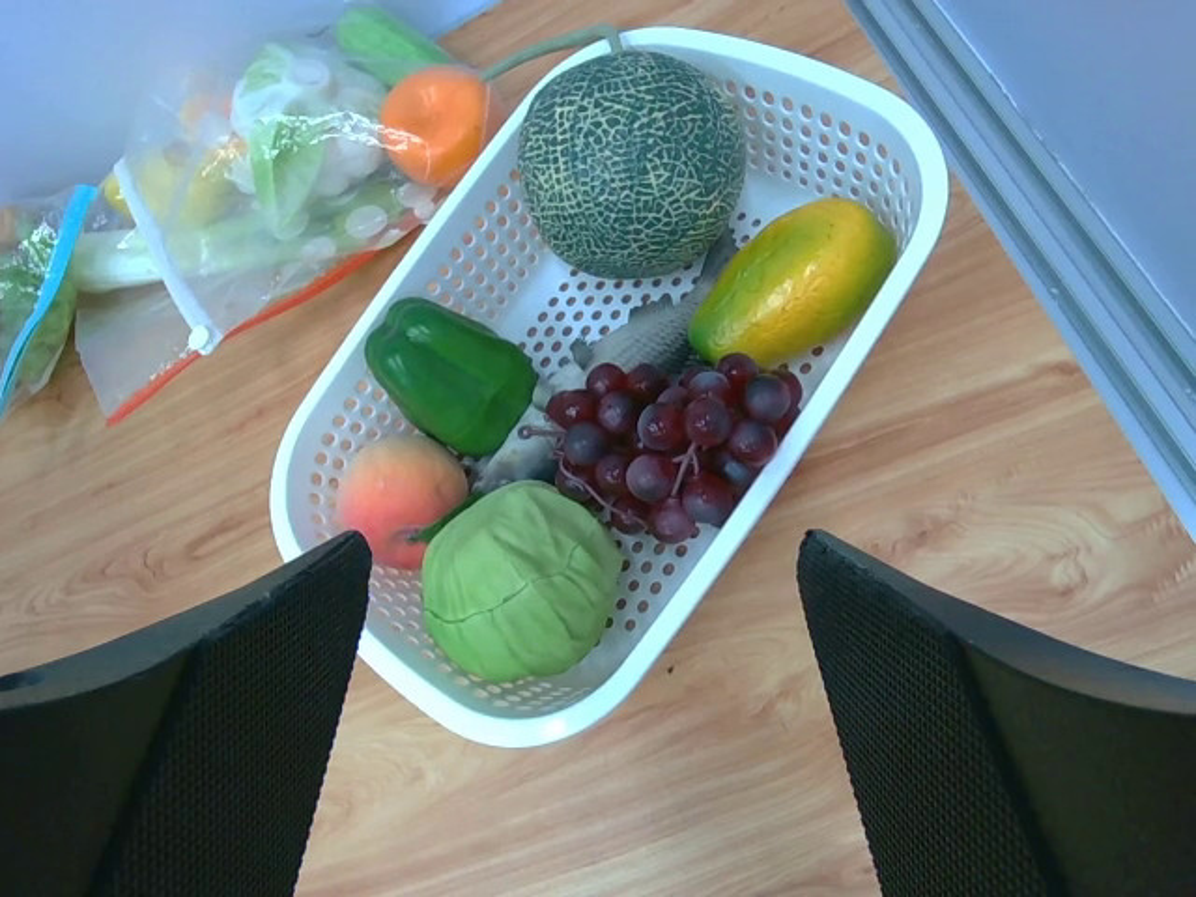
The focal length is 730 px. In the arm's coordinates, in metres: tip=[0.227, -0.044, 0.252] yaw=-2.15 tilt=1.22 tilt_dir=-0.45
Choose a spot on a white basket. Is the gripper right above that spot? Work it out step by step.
White basket: pixel (828, 135)
Where the gripper would land: (750, 633)
Gap right in the image ≈ 0.067 m
Gap up in the image ≈ 0.239 m
Image right, in the arm's axes = (cos(yaw), sin(yaw)) = (cos(-2.15), sin(-2.15)) = (-0.547, -0.837)
Image up, in the arm's axes = (-sin(yaw), cos(yaw)) = (0.837, -0.547)
Move = gap right · image right + gap up · image up = 0.067 · (-0.547, -0.837) + 0.239 · (0.837, -0.547) = (0.163, -0.187) m
Goal = tip + move = (0.227, -0.044) + (0.163, -0.187) = (0.390, -0.231) m
Length of the move = √(0.163² + (-0.187)²) = 0.248 m
Lined up (within 0.02 m)? 0.248 ≥ 0.02, so no
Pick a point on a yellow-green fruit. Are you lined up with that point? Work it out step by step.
Yellow-green fruit: pixel (798, 284)
Where the gripper would land: (750, 633)
Gap right in the image ≈ 0.044 m
Gap up in the image ≈ 0.153 m
Image right, in the arm's axes = (cos(yaw), sin(yaw)) = (cos(-2.15), sin(-2.15)) = (-0.547, -0.837)
Image up, in the arm's axes = (-sin(yaw), cos(yaw)) = (0.837, -0.547)
Move = gap right · image right + gap up · image up = 0.044 · (-0.547, -0.837) + 0.153 · (0.837, -0.547) = (0.104, -0.121) m
Goal = tip + move = (0.227, -0.044) + (0.104, -0.121) = (0.331, -0.165) m
Length of the move = √(0.104² + (-0.121)²) = 0.160 m
Lined up (within 0.02 m)? 0.160 ≥ 0.02, so no
